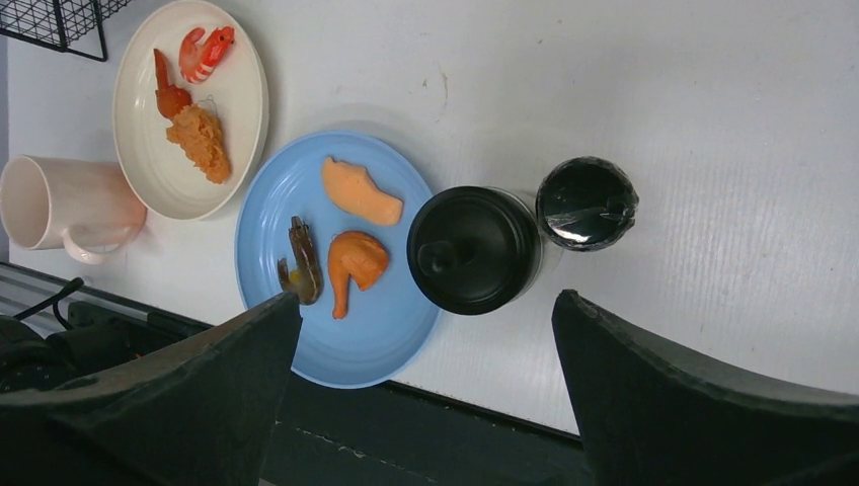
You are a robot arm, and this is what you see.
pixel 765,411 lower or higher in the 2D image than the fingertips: lower
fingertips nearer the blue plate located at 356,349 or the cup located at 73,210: the blue plate
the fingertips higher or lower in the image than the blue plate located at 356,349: higher
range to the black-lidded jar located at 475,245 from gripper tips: 5.9 centimetres
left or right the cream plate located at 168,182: left
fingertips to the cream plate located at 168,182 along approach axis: 24.9 centimetres
